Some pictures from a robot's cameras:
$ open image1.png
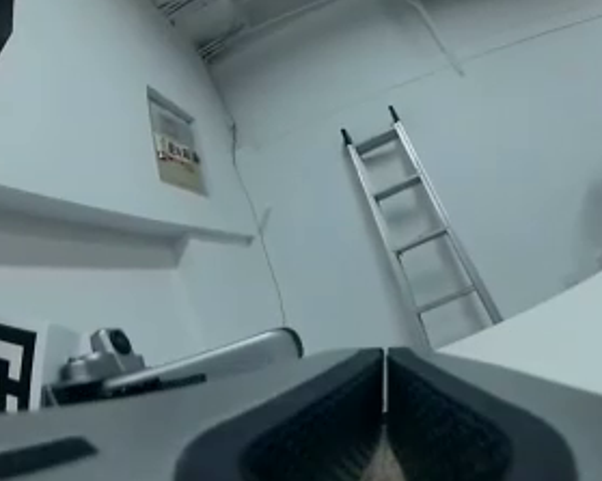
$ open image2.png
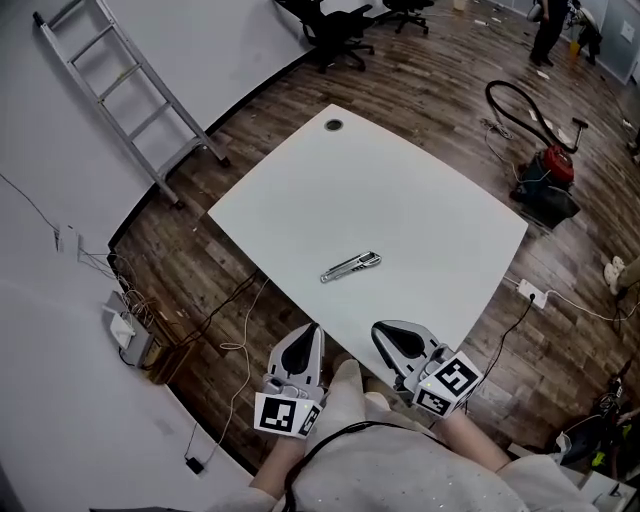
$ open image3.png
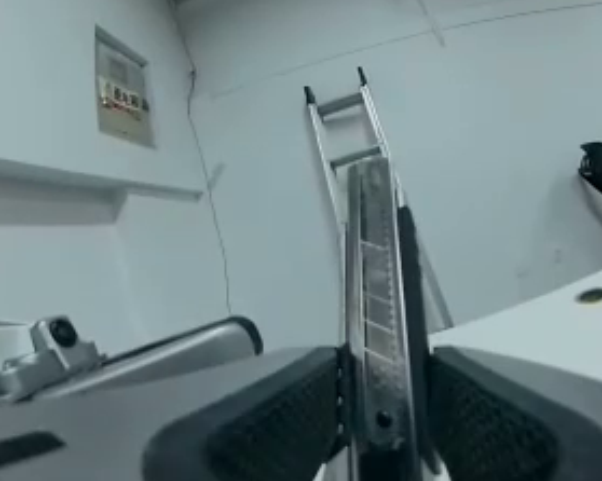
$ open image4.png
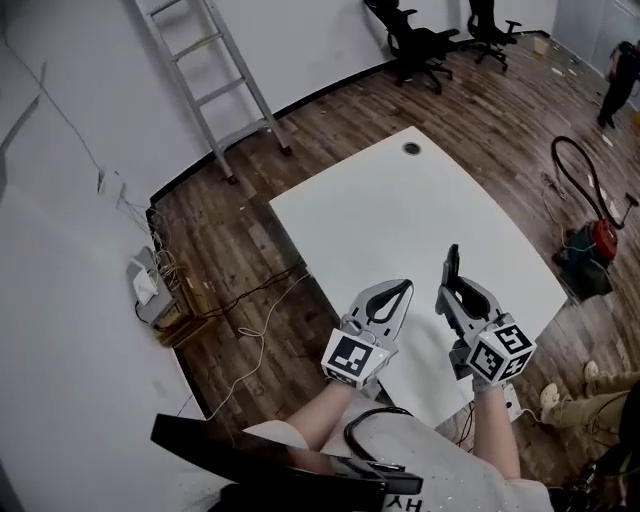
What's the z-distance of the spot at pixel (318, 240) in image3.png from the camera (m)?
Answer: 2.08
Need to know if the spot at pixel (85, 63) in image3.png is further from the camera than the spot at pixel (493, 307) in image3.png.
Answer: No.
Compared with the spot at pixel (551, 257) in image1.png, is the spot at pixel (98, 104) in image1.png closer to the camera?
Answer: Yes.
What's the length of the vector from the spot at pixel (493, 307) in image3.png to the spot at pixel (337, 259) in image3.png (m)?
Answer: 1.08
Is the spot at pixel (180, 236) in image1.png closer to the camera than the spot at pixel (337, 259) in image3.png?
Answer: Yes.
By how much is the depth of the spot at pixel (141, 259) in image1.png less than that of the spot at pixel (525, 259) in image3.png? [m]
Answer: 0.43
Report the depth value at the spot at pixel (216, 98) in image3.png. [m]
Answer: 2.16
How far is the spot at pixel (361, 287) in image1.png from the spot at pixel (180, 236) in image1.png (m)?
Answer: 1.13
